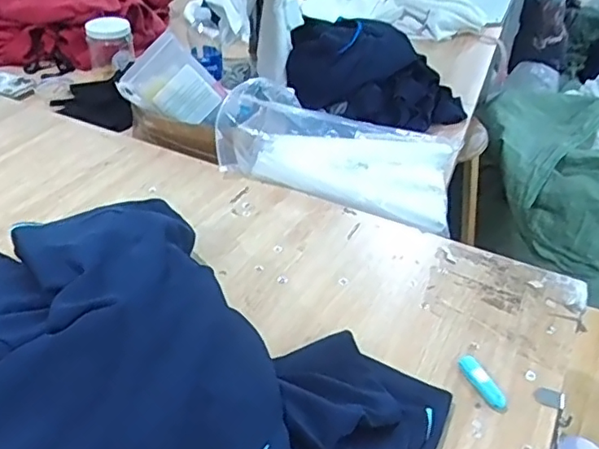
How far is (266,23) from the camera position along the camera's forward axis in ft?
3.561

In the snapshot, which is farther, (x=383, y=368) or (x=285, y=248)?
(x=285, y=248)

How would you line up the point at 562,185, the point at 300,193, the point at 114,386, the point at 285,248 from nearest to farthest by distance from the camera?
the point at 114,386, the point at 285,248, the point at 300,193, the point at 562,185

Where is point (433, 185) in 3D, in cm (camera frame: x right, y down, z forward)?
(21.0, -6.2, 92.5)

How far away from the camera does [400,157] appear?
0.972m

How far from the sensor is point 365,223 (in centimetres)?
85.6

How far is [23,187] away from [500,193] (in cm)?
116.0

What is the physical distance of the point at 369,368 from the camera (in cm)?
62.3

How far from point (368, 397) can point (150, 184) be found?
49.9cm

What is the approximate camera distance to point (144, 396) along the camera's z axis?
0.476m

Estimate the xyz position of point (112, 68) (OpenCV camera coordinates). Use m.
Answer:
(-0.398, -0.332, 1.253)

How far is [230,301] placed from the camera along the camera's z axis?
0.729 metres

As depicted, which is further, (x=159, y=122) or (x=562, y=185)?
(x=562, y=185)

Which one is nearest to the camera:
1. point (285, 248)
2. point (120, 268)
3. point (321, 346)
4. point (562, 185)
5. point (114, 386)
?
point (114, 386)

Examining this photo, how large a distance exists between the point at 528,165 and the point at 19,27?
1.279 metres

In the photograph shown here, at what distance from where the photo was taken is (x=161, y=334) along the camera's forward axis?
52.0 centimetres

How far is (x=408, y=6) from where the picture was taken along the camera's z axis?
1.496 meters

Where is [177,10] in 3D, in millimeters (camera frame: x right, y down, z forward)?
(-341, -598, 1649)

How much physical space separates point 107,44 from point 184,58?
0.369 meters

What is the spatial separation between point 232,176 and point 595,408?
24.71 inches

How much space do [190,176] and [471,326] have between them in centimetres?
48.5

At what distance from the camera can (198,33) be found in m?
1.123

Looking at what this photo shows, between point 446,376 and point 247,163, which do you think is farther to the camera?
point 247,163
